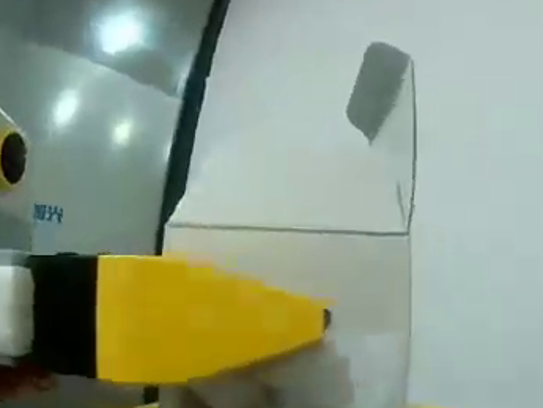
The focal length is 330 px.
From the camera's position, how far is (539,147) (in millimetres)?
384

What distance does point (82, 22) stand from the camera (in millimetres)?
773

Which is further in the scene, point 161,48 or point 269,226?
point 161,48

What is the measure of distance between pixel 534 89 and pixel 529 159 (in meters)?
0.136

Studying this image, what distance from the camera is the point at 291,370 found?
2.71 inches

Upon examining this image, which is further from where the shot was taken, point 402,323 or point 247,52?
point 247,52

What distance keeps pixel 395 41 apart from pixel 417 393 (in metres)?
0.658

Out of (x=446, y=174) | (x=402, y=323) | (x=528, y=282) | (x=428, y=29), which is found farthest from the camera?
(x=428, y=29)

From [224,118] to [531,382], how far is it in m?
0.927

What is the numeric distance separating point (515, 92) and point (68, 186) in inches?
39.13

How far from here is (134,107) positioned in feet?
2.971

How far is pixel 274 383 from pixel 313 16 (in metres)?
0.922

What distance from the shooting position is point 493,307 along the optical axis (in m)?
0.377

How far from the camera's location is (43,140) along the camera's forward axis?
0.704 meters

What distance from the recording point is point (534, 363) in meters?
0.309

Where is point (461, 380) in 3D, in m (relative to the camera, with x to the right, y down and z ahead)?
(0.276, 0.245, 0.371)

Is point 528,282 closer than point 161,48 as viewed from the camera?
Yes

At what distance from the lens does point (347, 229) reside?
77 mm

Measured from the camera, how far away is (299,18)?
32.77 inches

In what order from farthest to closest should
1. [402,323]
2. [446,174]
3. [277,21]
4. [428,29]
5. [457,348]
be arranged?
[277,21] → [428,29] → [446,174] → [457,348] → [402,323]

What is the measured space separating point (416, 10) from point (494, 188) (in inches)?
17.18

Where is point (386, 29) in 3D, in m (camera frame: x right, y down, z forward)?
(0.242, -0.393, 0.628)

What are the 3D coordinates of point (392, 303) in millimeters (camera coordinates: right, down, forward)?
(29, 23, 74)
